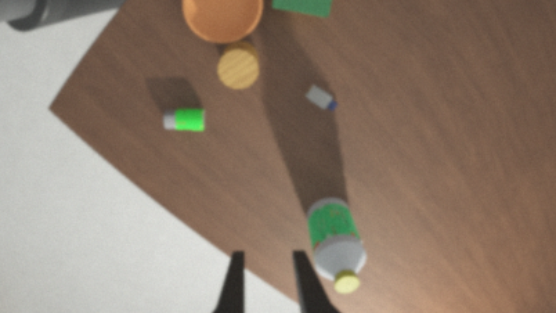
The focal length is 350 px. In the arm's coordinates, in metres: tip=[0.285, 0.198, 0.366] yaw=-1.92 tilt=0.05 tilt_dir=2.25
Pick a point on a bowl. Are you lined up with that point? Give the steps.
Bowl: pixel (221, 4)
Where the gripper would land: (259, 75)
Gap right in the image ≈ -0.045 m
Gap up in the image ≈ 0.089 m
Image right, in the arm's axes = (cos(yaw), sin(yaw)) = (cos(-1.92), sin(-1.92)) = (-0.342, -0.940)
Image up, in the arm's axes = (-sin(yaw), cos(yaw)) = (0.940, -0.342)
Move = gap right · image right + gap up · image up = -0.045 · (-0.342, -0.940) + 0.089 · (0.940, -0.342) = (0.099, 0.012) m
Goal = tip + move = (0.285, 0.198) + (0.099, 0.012) = (0.384, 0.210) m
Distance to move = √(0.099² + 0.012²) = 0.100 m
Lined up (within 0.02 m)? 0.100 ≥ 0.02, so no
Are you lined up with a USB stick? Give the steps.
USB stick: pixel (321, 97)
Where the gripper would land: (259, 75)
Gap right in the image ≈ 0.080 m
Gap up in the image ≈ -0.026 m
Image right, in the arm's axes = (cos(yaw), sin(yaw)) = (cos(-1.92), sin(-1.92)) = (-0.342, -0.940)
Image up, in the arm's axes = (-sin(yaw), cos(yaw)) = (0.940, -0.342)
Move = gap right · image right + gap up · image up = 0.080 · (-0.342, -0.940) + (-0.026) · (0.940, -0.342) = (-0.052, -0.066) m
Goal = tip + move = (0.285, 0.198) + (-0.052, -0.066) = (0.233, 0.132) m
Distance to move = √((-0.052)² + (-0.066)²) = 0.084 m
Lined up (within 0.02 m)? 0.084 ≥ 0.02, so no
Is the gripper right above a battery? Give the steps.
Battery: pixel (184, 118)
Where the gripper would land: (259, 75)
Gap right in the image ≈ -0.095 m
Gap up in the image ≈ -0.049 m
Image right, in the arm's axes = (cos(yaw), sin(yaw)) = (cos(-1.92), sin(-1.92)) = (-0.342, -0.940)
Image up, in the arm's axes = (-sin(yaw), cos(yaw)) = (0.940, -0.342)
Move = gap right · image right + gap up · image up = -0.095 · (-0.342, -0.940) + (-0.049) · (0.940, -0.342) = (-0.014, 0.106) m
Goal = tip + move = (0.285, 0.198) + (-0.014, 0.106) = (0.271, 0.304) m
Distance to move = √((-0.014)² + 0.106²) = 0.107 m
Lined up (within 0.02 m)? 0.107 ≥ 0.02, so no
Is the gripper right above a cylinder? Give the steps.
Cylinder: pixel (238, 65)
Where the gripper would land: (259, 75)
Gap right in the image ≈ -0.023 m
Gap up in the image ≈ 0.026 m
Image right, in the arm's axes = (cos(yaw), sin(yaw)) = (cos(-1.92), sin(-1.92)) = (-0.342, -0.940)
Image up, in the arm's axes = (-sin(yaw), cos(yaw)) = (0.940, -0.342)
Move = gap right · image right + gap up · image up = -0.023 · (-0.342, -0.940) + 0.026 · (0.940, -0.342) = (0.032, 0.013) m
Goal = tip + move = (0.285, 0.198) + (0.032, 0.013) = (0.317, 0.211) m
Distance to move = √(0.032² + 0.013²) = 0.035 m
Lined up (within 0.02 m)? 0.035 ≥ 0.02, so no
